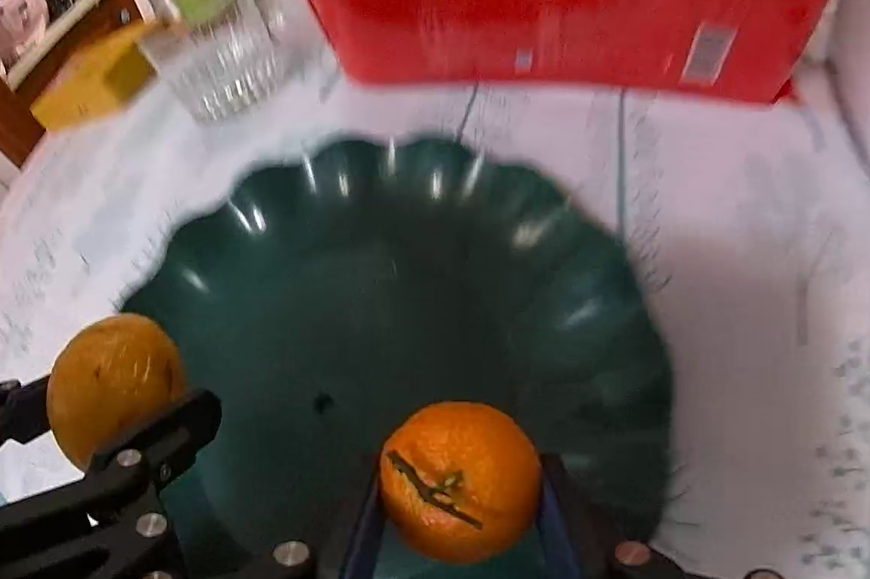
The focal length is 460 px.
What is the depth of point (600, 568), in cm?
7.3
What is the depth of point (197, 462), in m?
0.171
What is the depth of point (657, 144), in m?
0.206
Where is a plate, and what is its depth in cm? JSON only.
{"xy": [383, 280], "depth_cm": 18.7}
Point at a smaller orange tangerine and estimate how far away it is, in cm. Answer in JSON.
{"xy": [460, 481], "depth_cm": 9.5}
